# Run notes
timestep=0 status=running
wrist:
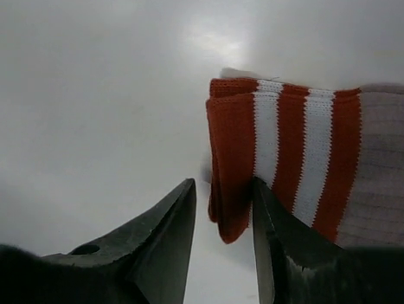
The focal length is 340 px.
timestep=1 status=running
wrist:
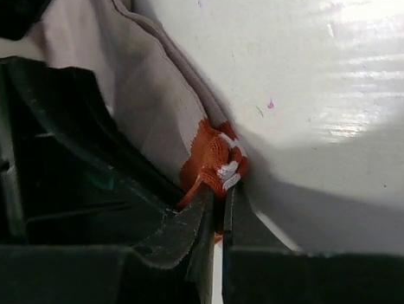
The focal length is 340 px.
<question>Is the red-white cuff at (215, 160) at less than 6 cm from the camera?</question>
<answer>no</answer>
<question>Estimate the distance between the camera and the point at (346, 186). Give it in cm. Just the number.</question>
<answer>10.0</answer>
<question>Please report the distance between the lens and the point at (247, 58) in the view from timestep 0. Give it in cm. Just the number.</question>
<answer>12.5</answer>
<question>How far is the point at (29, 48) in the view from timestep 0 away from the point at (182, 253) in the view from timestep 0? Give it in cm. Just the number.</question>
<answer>11.4</answer>
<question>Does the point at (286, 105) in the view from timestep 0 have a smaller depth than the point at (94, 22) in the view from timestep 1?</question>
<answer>yes</answer>
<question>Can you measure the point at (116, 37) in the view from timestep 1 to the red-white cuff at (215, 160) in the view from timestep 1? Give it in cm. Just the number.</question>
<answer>10.8</answer>
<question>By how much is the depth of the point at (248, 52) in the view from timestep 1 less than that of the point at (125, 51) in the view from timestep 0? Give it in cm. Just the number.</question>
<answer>2.3</answer>
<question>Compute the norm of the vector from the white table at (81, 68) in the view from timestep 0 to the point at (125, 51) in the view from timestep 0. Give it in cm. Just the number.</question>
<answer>2.5</answer>
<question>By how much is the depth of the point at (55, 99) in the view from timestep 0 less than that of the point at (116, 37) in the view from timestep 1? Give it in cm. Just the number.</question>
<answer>3.0</answer>
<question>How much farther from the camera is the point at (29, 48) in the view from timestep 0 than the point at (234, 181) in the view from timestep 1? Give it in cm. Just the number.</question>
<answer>2.5</answer>
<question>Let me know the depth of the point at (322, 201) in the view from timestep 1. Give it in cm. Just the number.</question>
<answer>10.9</answer>
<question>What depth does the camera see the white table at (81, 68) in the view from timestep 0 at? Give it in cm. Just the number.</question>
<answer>15.4</answer>
